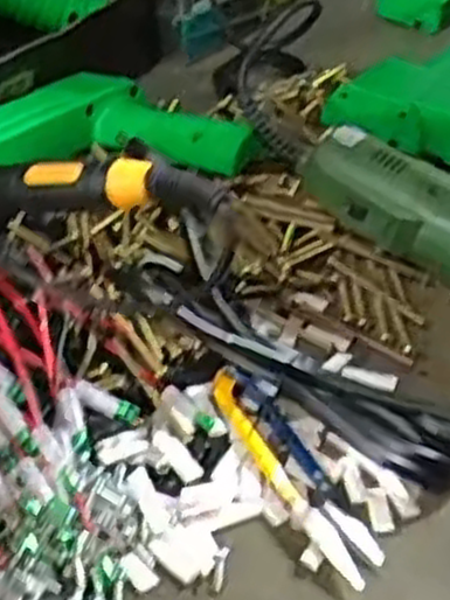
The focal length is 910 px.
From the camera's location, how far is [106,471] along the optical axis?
34.1cm

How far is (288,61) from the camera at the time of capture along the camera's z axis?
0.567 meters

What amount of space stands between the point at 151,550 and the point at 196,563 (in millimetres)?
17

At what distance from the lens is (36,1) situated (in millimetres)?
525

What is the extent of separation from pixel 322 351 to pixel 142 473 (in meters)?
0.103

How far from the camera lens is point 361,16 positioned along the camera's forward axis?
60.9 centimetres

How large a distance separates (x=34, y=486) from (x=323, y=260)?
18.3 centimetres

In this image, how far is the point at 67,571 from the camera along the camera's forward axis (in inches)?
12.39

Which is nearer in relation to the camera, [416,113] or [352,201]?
[352,201]

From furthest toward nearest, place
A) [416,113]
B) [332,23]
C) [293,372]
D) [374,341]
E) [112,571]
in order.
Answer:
[332,23]
[416,113]
[374,341]
[293,372]
[112,571]

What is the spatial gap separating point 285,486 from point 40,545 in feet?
0.302

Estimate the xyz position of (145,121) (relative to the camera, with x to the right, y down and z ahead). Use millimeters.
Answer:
(-41, -92, 469)

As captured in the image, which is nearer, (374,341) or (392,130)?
(374,341)

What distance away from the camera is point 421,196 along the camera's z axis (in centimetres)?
40.2

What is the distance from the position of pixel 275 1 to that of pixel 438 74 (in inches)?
6.48

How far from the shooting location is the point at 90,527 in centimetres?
32.3

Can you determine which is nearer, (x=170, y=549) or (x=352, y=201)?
(x=170, y=549)

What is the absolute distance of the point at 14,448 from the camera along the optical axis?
32.3cm

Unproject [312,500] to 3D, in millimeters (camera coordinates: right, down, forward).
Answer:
(32, 74, 341)

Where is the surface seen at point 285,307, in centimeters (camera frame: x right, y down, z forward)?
(2.7, 0.3, 41.0)

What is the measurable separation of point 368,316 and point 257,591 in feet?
0.465

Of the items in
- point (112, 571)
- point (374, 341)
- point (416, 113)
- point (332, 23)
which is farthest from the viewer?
point (332, 23)

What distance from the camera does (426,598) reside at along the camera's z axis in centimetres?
31.4
